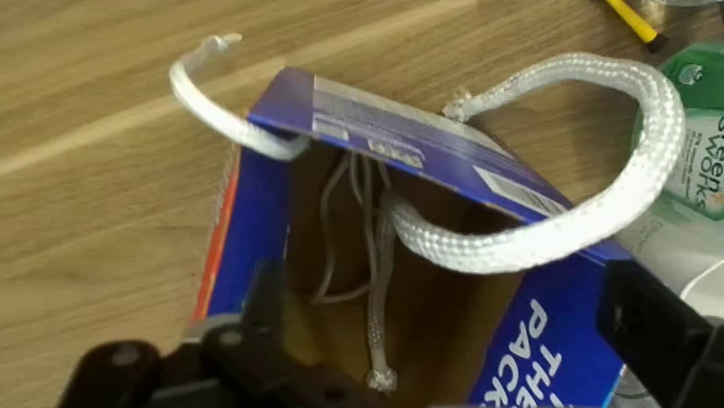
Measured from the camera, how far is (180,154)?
0.424m

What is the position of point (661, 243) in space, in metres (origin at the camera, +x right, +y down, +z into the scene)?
(0.202, 0.026, 0.409)

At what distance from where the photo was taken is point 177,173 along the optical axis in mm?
428

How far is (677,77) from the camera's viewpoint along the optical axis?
0.400 metres

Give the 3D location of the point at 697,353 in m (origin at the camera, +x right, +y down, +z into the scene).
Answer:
(0.068, 0.031, 0.124)

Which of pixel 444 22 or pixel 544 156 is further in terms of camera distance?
pixel 544 156

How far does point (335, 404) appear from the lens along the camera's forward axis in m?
0.089

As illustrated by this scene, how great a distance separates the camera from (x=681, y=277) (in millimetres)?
374

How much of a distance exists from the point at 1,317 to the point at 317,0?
0.349 m

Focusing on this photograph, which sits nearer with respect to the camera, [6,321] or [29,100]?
[29,100]

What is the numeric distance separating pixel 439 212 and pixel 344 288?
3.73 inches

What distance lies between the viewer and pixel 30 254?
44.0cm

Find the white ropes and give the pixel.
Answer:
(539, 244)

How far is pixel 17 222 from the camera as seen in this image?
43.1 centimetres

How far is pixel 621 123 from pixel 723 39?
0.275 feet

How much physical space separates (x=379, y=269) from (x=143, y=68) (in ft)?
0.738

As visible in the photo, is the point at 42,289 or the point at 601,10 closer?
the point at 601,10

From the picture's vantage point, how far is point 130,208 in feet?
1.425
